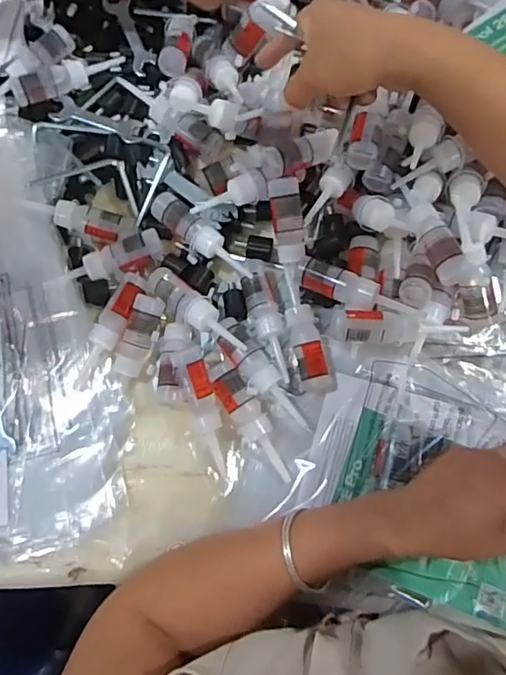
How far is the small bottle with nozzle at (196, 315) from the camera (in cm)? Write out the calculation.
Endpoints: (148, 277), (245, 352)
True size ≈ 10.4 cm
Size in the image = sqrt((245 - 148)^2 + (352 - 277)^2) = 123 px
Focal length ≈ 540 px
Depth = focal length * true size / size in the image = 540 * 10.4 / 123 = 45.7 cm
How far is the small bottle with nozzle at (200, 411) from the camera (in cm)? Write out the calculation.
Endpoints: (185, 348), (226, 477)
True size ≈ 11.2 cm
Size in the image = sqrt((226 - 185)^2 + (477 - 348)^2) = 135 px
Depth = focal length * true size / size in the image = 540 * 11.2 / 135 = 44.8 cm
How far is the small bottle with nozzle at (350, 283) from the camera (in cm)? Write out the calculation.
Endpoints: (298, 265), (418, 315)
True size ≈ 10.8 cm
Size in the image = sqrt((418 - 298)^2 + (315 - 265)^2) = 130 px
Depth = focal length * true size / size in the image = 540 * 10.8 / 130 = 44.9 cm
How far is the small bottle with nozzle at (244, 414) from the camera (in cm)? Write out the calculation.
Endpoints: (215, 366), (290, 483)
True size ≈ 11.6 cm
Size in the image = sqrt((290 - 215)^2 + (483 - 366)^2) = 139 px
Depth = focal length * true size / size in the image = 540 * 11.6 / 139 = 45.1 cm
